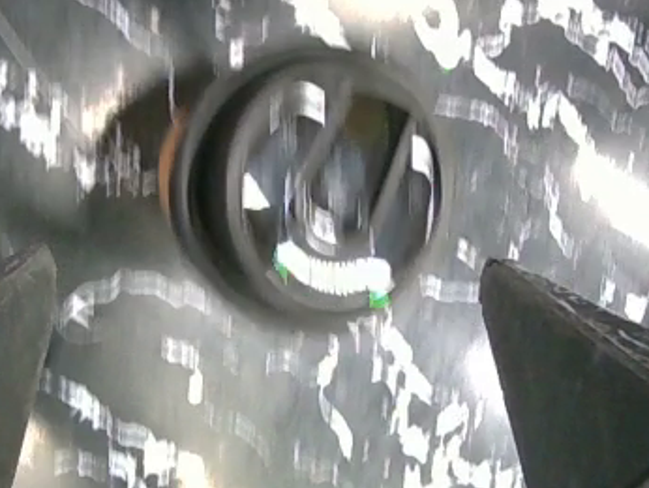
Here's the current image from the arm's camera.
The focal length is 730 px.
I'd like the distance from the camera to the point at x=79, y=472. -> 0.286 m.
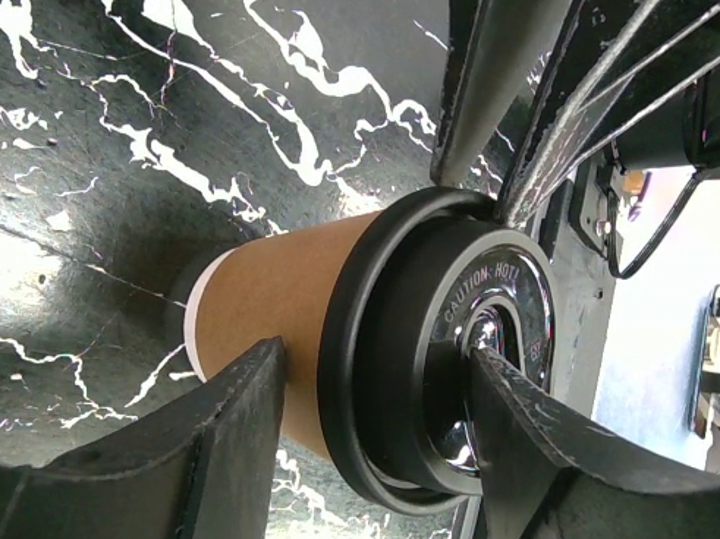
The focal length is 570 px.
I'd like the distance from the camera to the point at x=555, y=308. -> 0.166 m.
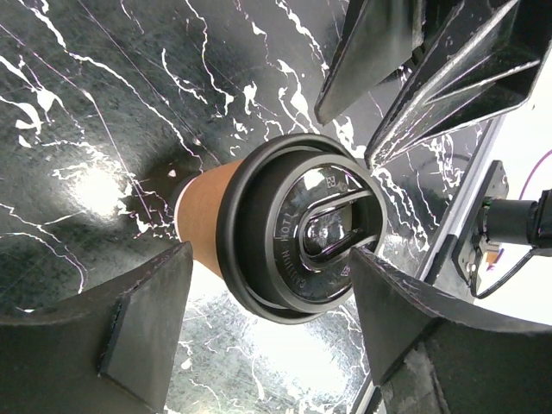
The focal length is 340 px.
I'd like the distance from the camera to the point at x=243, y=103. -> 0.240 m.
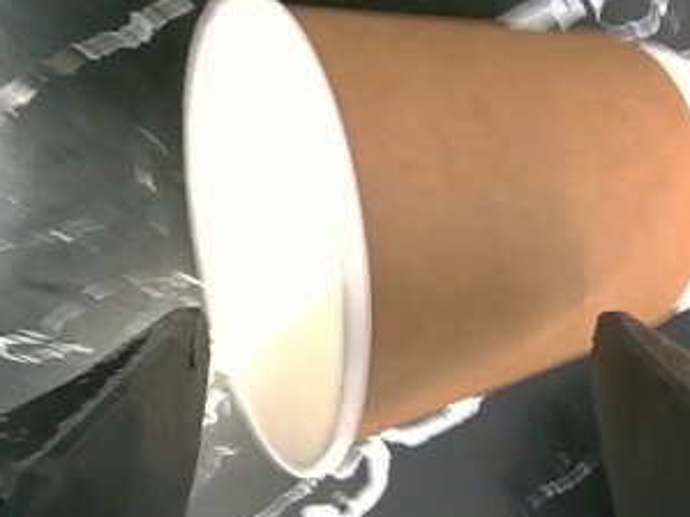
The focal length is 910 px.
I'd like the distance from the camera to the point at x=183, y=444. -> 0.136 m.
